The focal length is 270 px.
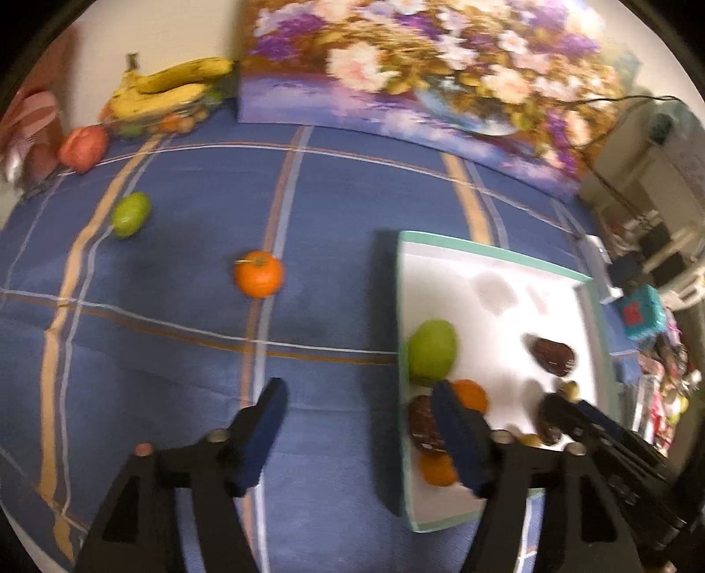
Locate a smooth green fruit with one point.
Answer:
(130,215)

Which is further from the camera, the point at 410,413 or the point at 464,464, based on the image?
the point at 410,413

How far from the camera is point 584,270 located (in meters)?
0.32

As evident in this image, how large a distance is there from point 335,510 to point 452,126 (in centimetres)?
44.9

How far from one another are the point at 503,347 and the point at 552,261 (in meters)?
0.18

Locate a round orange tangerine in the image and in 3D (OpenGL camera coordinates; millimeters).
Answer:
(258, 273), at (-68, 25, -179)

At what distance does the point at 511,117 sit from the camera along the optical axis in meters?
0.27

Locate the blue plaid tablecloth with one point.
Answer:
[176,353]

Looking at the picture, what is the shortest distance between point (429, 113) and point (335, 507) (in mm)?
440

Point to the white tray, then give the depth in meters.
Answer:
[498,269], 0.256 meters

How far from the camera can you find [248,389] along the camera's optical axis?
172 millimetres

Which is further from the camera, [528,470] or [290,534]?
[290,534]

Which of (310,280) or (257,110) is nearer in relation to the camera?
(310,280)

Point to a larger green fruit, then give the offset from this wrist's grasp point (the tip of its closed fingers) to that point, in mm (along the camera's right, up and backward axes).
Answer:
(432,351), offset (51, 8, -42)

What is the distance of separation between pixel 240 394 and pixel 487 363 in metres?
0.20

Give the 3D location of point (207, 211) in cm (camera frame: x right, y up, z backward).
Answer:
(-14.1, 9.3, -21.6)

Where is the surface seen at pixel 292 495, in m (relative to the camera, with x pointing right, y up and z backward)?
(-0.043, -0.127, -0.150)

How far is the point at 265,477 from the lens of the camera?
15.1 cm

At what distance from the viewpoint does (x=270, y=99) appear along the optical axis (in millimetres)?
261

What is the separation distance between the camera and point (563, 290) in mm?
277

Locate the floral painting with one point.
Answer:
(419, 75)

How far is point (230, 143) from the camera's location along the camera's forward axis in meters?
0.26

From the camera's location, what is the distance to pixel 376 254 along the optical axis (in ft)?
0.77
